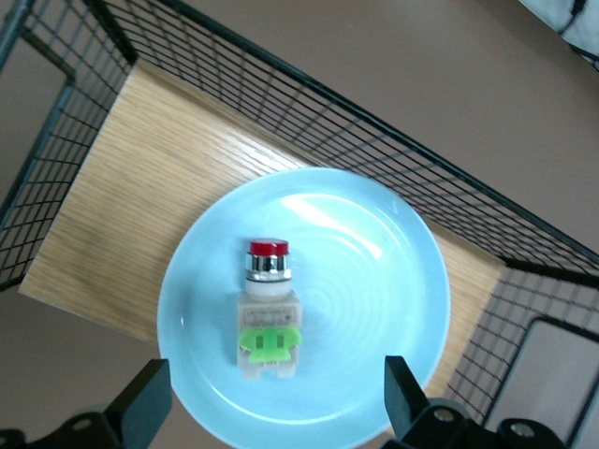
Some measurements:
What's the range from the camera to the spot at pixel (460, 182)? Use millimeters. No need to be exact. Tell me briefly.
172 mm from the camera.

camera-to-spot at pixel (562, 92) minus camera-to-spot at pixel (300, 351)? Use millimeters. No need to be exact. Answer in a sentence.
It's 208 mm farther away.

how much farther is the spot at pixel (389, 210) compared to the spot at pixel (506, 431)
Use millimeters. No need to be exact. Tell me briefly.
Just about 144 mm.

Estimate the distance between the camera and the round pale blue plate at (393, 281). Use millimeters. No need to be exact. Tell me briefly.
About 254 mm from the camera.

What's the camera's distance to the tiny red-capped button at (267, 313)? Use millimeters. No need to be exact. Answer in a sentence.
Its depth is about 217 mm.

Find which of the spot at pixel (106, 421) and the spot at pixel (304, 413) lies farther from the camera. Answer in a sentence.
The spot at pixel (304, 413) is further away.

